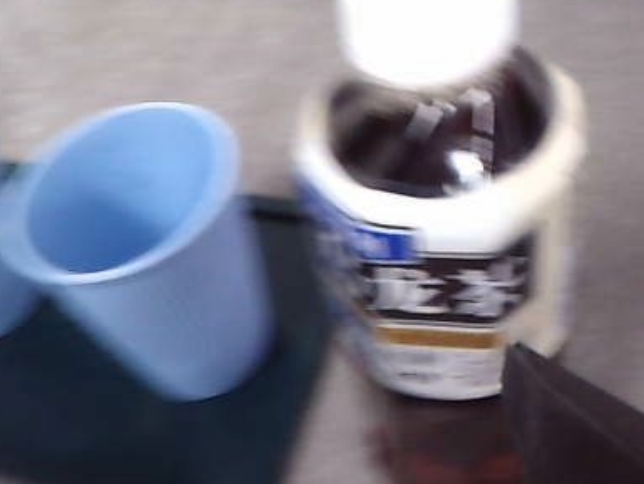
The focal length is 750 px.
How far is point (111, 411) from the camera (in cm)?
31.6
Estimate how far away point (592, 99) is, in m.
0.367
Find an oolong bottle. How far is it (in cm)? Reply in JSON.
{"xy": [437, 226], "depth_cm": 15.2}
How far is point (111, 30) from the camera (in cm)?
51.4
